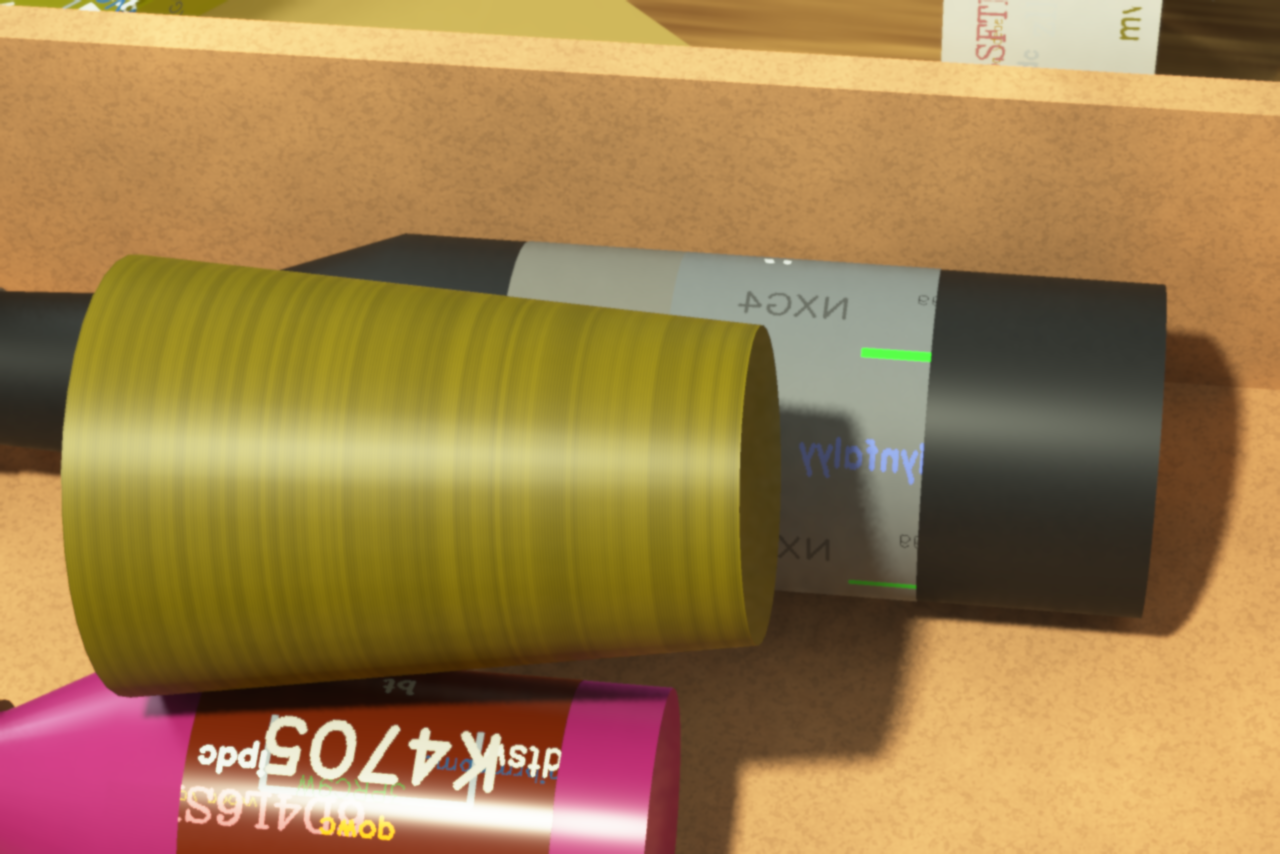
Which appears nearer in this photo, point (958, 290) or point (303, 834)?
point (303, 834)

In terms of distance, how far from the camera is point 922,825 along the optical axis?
585mm

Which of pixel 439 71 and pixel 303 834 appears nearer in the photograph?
pixel 303 834

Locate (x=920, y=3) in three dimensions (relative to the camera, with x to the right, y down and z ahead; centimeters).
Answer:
(6.1, -9.3, 73.4)

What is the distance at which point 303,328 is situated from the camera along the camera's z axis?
50.8 cm

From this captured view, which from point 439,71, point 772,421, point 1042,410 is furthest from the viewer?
point 439,71

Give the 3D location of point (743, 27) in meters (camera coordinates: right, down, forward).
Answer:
(0.023, -0.087, 0.731)

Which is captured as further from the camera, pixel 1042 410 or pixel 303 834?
pixel 1042 410

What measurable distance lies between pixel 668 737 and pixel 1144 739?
3.76 inches

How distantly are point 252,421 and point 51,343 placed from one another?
0.12 m

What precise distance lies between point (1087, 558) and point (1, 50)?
0.728 feet

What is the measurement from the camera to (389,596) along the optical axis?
1.650ft

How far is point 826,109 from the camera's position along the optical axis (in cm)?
60.9

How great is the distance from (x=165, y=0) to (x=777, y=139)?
17.5 cm

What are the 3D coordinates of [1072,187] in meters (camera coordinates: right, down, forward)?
(0.079, -0.044, 0.616)

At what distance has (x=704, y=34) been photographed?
0.73 m

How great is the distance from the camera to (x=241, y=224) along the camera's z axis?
0.65 m

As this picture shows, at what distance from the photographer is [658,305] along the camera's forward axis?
0.59m

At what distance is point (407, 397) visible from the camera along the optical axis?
1.641 ft

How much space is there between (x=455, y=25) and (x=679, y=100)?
132 mm

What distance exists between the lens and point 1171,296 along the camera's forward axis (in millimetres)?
633

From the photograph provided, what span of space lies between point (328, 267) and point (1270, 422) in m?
0.18

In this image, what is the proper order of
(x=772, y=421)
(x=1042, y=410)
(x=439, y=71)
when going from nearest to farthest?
(x=772, y=421) < (x=1042, y=410) < (x=439, y=71)
